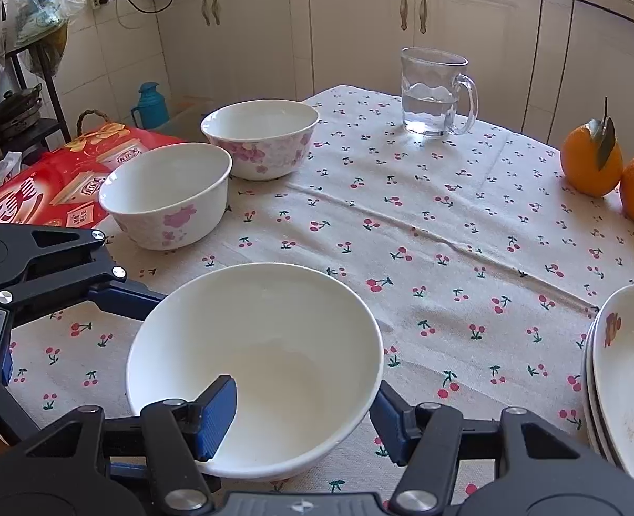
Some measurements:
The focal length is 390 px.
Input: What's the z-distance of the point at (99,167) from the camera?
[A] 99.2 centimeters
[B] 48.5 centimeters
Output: [B] 48.5 centimeters
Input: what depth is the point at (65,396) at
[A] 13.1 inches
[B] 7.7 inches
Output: [B] 7.7 inches
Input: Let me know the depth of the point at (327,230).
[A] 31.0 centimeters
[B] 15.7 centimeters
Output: [A] 31.0 centimeters
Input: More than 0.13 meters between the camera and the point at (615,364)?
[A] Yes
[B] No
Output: [A] Yes
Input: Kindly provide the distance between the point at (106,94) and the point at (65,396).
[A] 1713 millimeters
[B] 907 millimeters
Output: [A] 1713 millimeters
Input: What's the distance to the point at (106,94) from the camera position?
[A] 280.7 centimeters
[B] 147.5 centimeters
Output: [B] 147.5 centimeters
